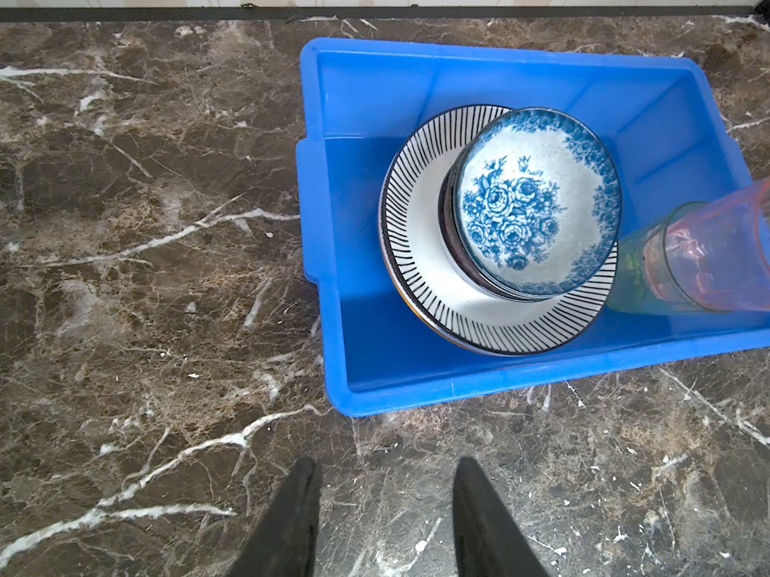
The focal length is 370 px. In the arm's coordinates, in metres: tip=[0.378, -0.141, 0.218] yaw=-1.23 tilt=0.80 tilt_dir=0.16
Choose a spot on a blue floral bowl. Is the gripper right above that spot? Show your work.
Blue floral bowl: at (528, 201)
Where the gripper would land: (334, 428)
Offset right in the picture ≈ 0.140 m
Offset up in the picture ≈ 0.156 m
Picture right, in the arm's axes = (cos(yaw), sin(yaw)) = (cos(-1.23), sin(-1.23)) = (0.334, -0.942)
Picture up, in the arm's axes = (-sin(yaw), cos(yaw)) = (0.942, 0.334)
Move = offset right × picture right + offset up × picture up = 0.140 × (0.334, -0.942) + 0.156 × (0.942, 0.334) = (0.194, -0.080) m
New position = tip + move = (0.378, -0.141) + (0.194, -0.080) = (0.572, -0.221) m
Length of the move = √(0.194² + (-0.080)²) = 0.210 m
Lined up (within 0.02 m)? 0.210 ≥ 0.02, so no
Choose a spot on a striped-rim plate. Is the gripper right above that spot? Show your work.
Striped-rim plate: at (425, 262)
Where the gripper would land: (334, 428)
Offset right in the picture ≈ 0.068 m
Offset up in the picture ≈ 0.119 m
Picture right, in the arm's axes = (cos(yaw), sin(yaw)) = (cos(-1.23), sin(-1.23)) = (0.334, -0.942)
Picture up, in the arm's axes = (-sin(yaw), cos(yaw)) = (0.942, 0.334)
Move = offset right × picture right + offset up × picture up = 0.068 × (0.334, -0.942) + 0.119 × (0.942, 0.334) = (0.135, -0.024) m
New position = tip + move = (0.378, -0.141) + (0.135, -0.024) = (0.513, -0.165) m
Length of the move = √(0.135² + (-0.024)²) = 0.137 m
Lined up (within 0.02 m)? 0.137 ≥ 0.02, so no
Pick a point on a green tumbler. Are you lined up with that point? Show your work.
Green tumbler: at (642, 268)
Where the gripper would land: (334, 428)
Offset right in the picture ≈ 0.242 m
Offset up in the picture ≈ 0.114 m
Picture right, in the arm's axes = (cos(yaw), sin(yaw)) = (cos(-1.23), sin(-1.23)) = (0.334, -0.942)
Picture up, in the arm's axes = (-sin(yaw), cos(yaw)) = (0.942, 0.334)
Move = offset right × picture right + offset up × picture up = 0.242 × (0.334, -0.942) + 0.114 × (0.942, 0.334) = (0.188, -0.190) m
New position = tip + move = (0.378, -0.141) + (0.188, -0.190) = (0.566, -0.331) m
Length of the move = √(0.188² + (-0.190)²) = 0.267 m
Lined up (within 0.02 m)? 0.267 ≥ 0.02, so no
